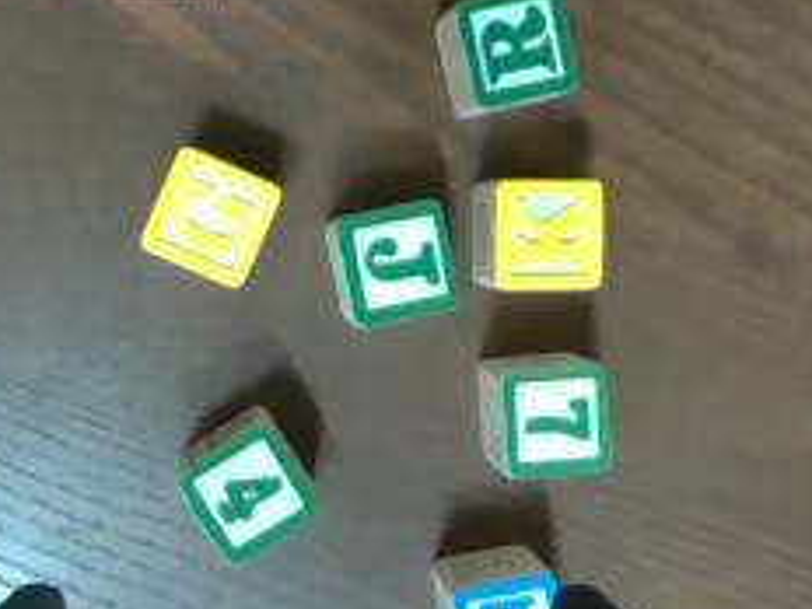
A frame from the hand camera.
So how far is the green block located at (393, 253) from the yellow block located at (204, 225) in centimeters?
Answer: 5.2 centimeters
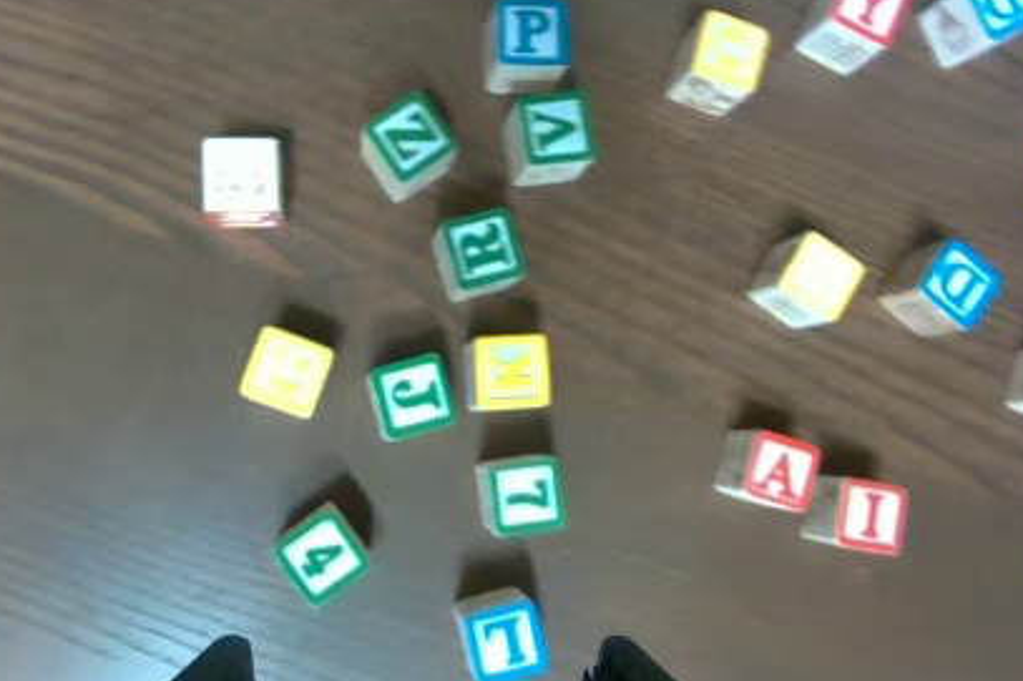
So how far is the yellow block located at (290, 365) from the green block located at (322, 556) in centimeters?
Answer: 7.8 centimeters
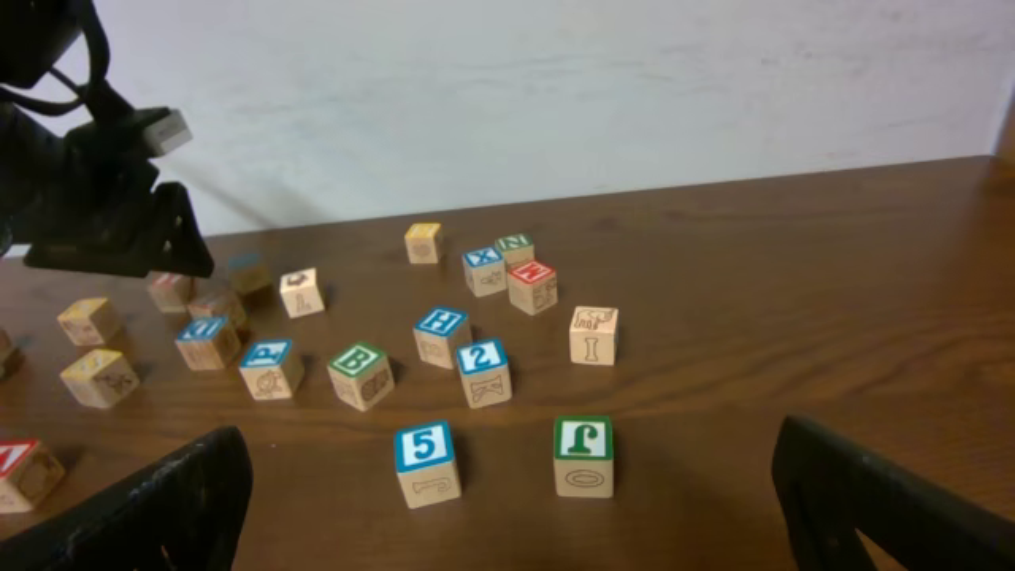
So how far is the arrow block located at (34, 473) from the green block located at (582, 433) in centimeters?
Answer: 32.7 centimeters
